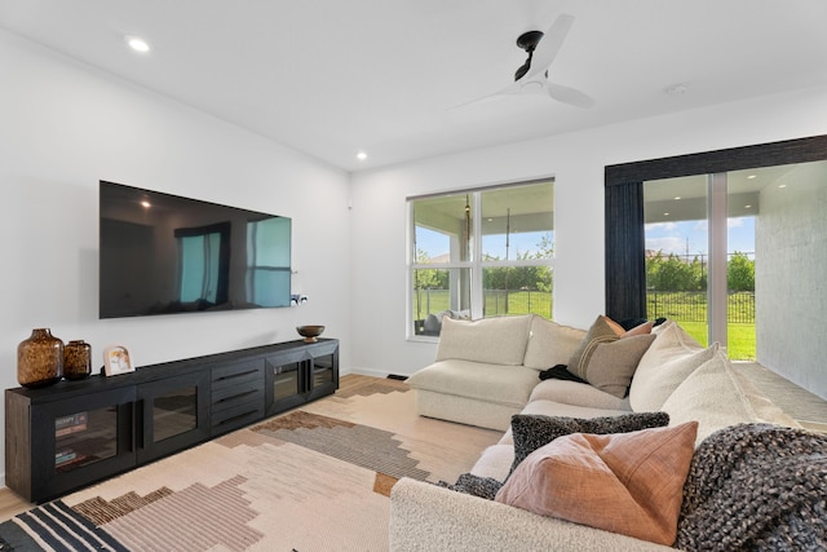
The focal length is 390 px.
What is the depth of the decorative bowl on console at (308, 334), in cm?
395.9
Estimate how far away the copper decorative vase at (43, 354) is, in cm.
216.8
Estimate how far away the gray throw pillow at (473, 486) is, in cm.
106.3
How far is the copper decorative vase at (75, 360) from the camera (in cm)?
233.2
